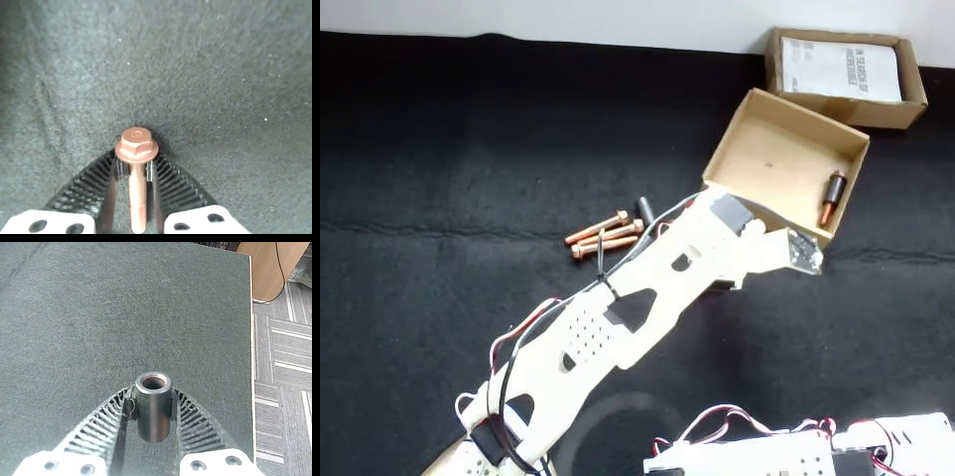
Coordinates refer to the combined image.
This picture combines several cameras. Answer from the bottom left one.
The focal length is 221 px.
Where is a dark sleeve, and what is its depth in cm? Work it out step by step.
Location: (153, 410)
Edges: (135, 406), (171, 408)
Apparent size = √((171 − 135)² + (408 − 406)²) = 36 px
Actual size ≈ 2.0 cm
Depth = focal length × actual size ÷ apparent size = 221 × 2.0 ÷ 36 = 12.3 cm
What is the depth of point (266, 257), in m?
1.215
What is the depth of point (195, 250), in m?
0.333
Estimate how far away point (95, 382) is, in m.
0.204
